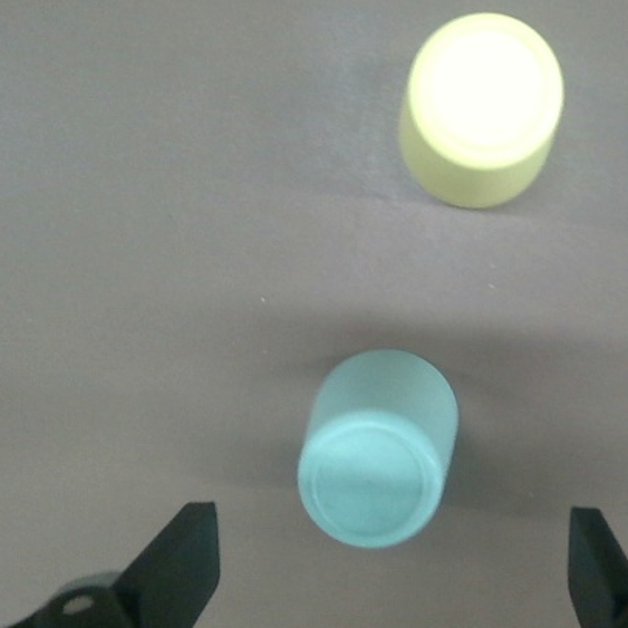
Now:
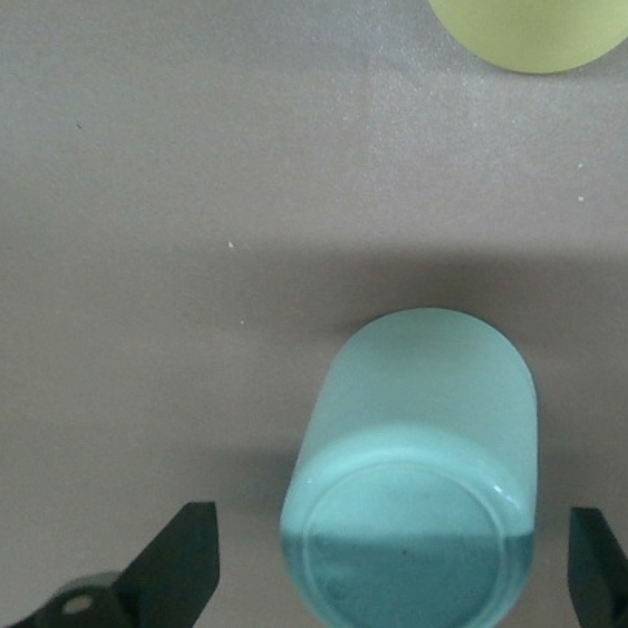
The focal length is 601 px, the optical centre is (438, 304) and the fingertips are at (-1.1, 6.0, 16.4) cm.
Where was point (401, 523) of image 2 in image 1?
[369, 466]
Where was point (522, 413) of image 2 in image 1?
[448, 420]
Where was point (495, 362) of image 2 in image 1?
[433, 387]
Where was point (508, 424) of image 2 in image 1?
[439, 423]
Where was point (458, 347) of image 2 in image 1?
[410, 375]
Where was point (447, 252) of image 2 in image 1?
[406, 314]
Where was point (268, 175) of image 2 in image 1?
[292, 257]
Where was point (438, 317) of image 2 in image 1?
[398, 355]
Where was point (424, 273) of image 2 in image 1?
[389, 327]
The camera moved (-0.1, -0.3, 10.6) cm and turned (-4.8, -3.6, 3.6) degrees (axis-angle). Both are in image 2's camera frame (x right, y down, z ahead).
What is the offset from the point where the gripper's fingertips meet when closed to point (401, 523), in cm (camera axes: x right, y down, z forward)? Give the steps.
Same point in image 1: (369, 466)
Lens distortion: small
Corrected for the turn = (369, 466) rotated by (4.8, 3.6, -3.6) degrees = (416, 415)
Disparity in y = 415 − 523 = -108 px
Pixels from centre = 415 − 304 = 111 px
Depth = (focal length × move down − pixels from centre × move ahead) / disparity = (601 × (-0.3) − 111 × 10.6) / (-108) = (-180.3 − 1176.6) / (-108) = -1356.9 / (-108) = 12.6 cm
Right of the camera = (x − centre x) × depth / focal length = (401 − 438) × 12.6 / 601 = -0.8 cm
Down from the camera = (y − centre y) × depth / focal length = (523 − 304) × 12.6 / 601 = 4.6 cm
From the fingertips = (right, down, depth) − fingertips = (-0.8, 4.6, 12.6) − (-1.1, 6.0, 16.4) = (0.3, -1.4, -3.8) cm
Between the fingers? maybe
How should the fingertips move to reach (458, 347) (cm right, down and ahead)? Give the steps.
Same point in image 1: (410, 375)
Lens distortion: small
Corrected for the turn = (410, 375) rotated by (4.8, 3.6, -3.6) degrees = (451, 325)
Disparity in y = 325 − 347 = -22 px
Pixels from centre = 325 − 304 = 21 px
Depth = (focal length × move down − pixels from centre × move ahead) / disparity = (601 × (-0.3) − 21 × 10.6) / (-22) = (-180.3 − 222.6) / (-22) = -402.9 / (-22) = 18.3 cm
Right of the camera = (x − centre x) × depth / focal length = (458 − 438) × 18.3 / 601 = 0.6 cm
Down from the camera = (y − centre y) × depth / focal length = (347 − 304) × 18.3 / 601 = 1.3 cm
From the fingertips = (right, down, depth) − fingertips = (0.6, 1.3, 18.3) − (-1.1, 6.0, 16.4) = (1.7, -4.7, 1.9) cm
Between the fingers? no
